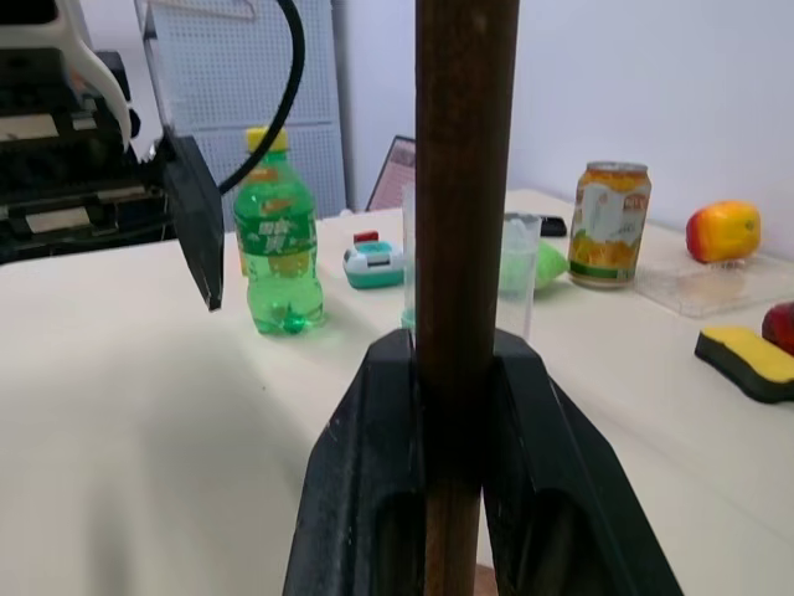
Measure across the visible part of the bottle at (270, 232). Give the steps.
True size ≈ 6.0 cm
Endpoints: (237, 236), (315, 229)
Size in pixels = √((315 − 237)² + (236 − 229)²) = 78 px
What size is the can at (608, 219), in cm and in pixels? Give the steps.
True size ≈ 11.7 cm
Endpoints: (598, 287), (618, 163)
Size in pixels = √((618 − 598)² + (287 − 163)²) = 126 px
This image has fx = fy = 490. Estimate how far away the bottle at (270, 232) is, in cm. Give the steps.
Depth = focal length × true size ÷ size in pixels = 490 × 6.0 ÷ 78 = 37.7 cm
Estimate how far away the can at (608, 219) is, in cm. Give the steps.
Depth = focal length × true size ÷ size in pixels = 490 × 11.7 ÷ 126 = 45.5 cm
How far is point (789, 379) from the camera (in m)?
0.301
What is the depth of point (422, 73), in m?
0.064
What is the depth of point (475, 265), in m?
0.069
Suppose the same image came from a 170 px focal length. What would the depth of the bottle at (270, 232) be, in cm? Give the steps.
Depth = focal length × true size ÷ size in pixels = 170 × 6.0 ÷ 78 = 13.1 cm
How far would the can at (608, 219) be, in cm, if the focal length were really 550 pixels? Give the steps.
Depth = focal length × true size ÷ size in pixels = 550 × 11.7 ÷ 126 = 51.1 cm
